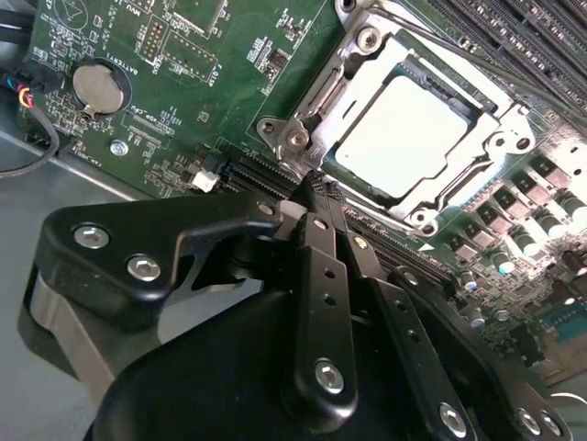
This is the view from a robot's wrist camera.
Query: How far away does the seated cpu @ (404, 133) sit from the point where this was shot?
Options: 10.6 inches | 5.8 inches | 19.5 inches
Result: 5.8 inches
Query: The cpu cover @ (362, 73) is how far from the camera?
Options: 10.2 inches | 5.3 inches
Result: 5.3 inches
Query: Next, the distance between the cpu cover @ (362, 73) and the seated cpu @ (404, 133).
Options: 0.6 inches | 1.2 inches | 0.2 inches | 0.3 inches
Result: 1.2 inches
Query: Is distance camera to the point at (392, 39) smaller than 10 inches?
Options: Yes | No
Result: Yes
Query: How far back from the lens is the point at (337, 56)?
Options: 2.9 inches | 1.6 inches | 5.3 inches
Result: 5.3 inches
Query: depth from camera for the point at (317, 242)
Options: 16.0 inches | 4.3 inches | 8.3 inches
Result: 4.3 inches
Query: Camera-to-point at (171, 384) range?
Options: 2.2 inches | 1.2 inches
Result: 2.2 inches
